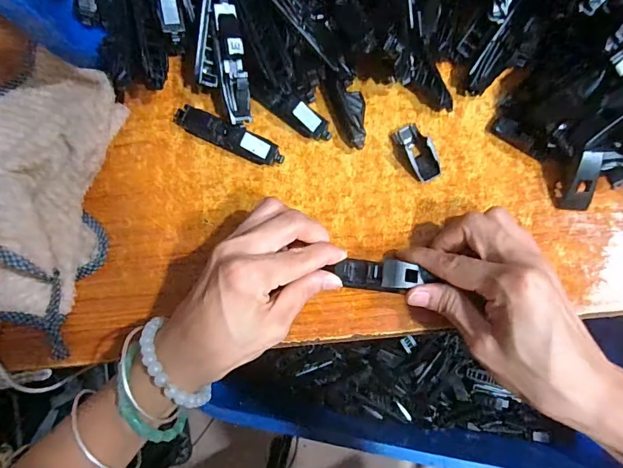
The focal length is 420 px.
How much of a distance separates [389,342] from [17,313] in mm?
514

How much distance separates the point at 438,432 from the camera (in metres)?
0.62

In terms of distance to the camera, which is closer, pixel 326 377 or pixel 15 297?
pixel 15 297

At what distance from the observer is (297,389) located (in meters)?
0.63

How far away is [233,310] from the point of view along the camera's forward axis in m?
0.22

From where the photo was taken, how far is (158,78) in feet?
0.97

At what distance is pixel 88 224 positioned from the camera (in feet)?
0.97

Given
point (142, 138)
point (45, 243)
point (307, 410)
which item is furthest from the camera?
point (307, 410)

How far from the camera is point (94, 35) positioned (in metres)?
0.29

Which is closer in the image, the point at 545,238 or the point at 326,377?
the point at 545,238

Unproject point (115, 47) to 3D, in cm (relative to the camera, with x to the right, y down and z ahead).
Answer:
(-13.4, -12.6, 28.3)

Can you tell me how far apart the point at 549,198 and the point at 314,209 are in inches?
6.36

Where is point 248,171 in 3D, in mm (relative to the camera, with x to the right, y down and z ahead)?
(-46, -45, 303)

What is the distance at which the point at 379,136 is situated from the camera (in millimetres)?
299

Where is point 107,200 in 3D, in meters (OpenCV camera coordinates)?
(-0.152, -0.025, 0.310)

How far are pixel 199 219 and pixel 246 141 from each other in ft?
0.21

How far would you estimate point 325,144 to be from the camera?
301 mm

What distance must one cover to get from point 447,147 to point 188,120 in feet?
0.62

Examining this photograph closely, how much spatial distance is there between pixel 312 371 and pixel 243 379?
0.11m

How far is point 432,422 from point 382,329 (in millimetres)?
434

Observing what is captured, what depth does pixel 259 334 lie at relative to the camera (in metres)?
0.24

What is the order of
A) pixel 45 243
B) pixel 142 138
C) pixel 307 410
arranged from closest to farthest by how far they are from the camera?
pixel 45 243 < pixel 142 138 < pixel 307 410

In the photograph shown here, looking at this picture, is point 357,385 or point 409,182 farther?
point 357,385
